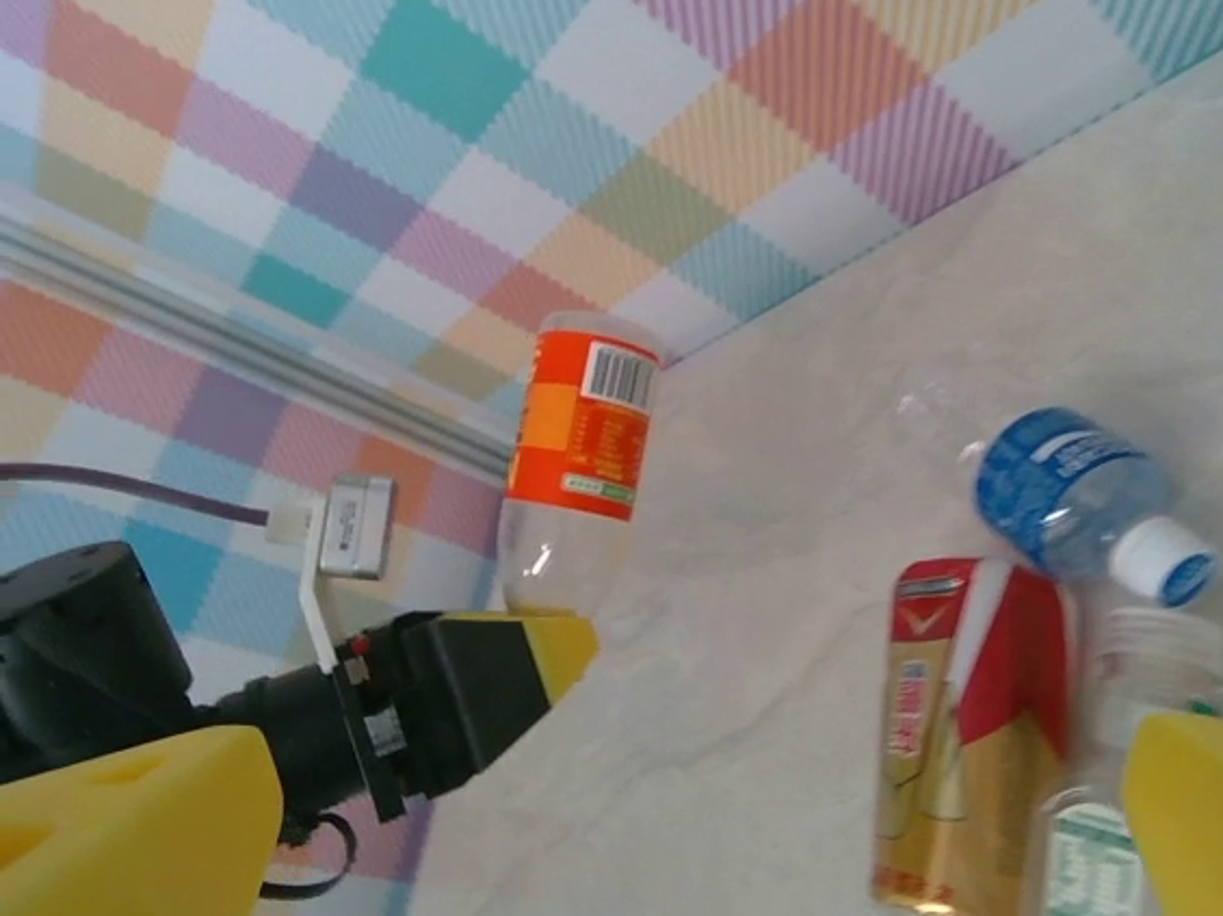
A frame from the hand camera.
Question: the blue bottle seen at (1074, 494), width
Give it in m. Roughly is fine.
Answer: 0.06 m

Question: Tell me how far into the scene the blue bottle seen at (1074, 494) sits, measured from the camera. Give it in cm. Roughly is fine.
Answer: 33 cm

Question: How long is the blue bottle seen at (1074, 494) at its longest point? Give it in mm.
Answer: 96 mm

